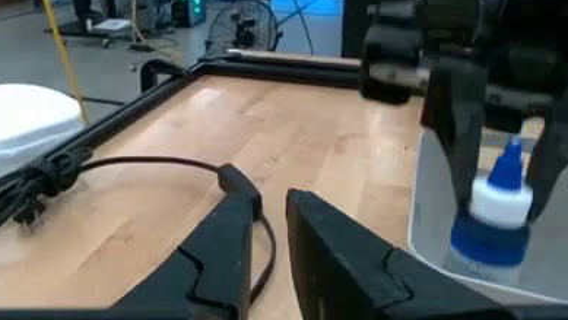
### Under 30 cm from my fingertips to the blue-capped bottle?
Yes

